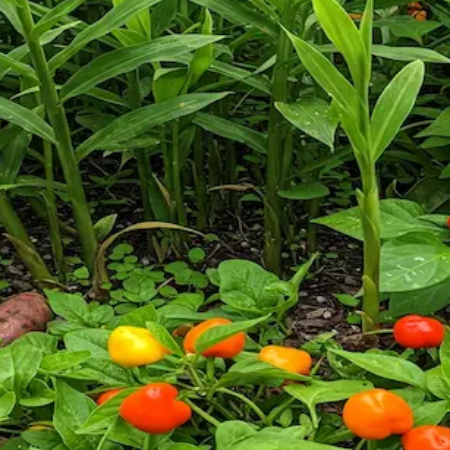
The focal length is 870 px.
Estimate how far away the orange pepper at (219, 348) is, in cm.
95.3
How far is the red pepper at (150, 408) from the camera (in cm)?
85.5
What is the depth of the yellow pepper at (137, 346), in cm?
91.7
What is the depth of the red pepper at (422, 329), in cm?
95.3
